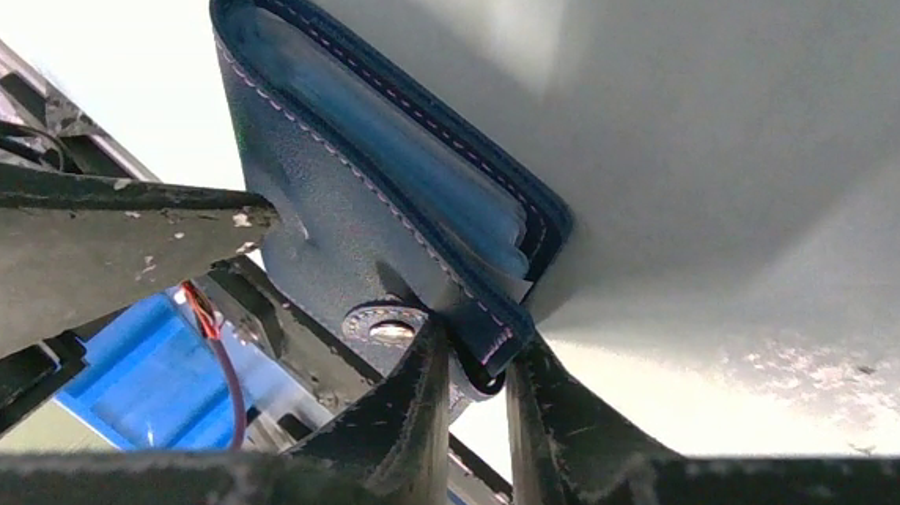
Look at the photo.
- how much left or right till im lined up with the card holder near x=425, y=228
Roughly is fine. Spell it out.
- left by one centimetre
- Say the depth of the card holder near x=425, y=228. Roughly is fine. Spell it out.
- eleven centimetres
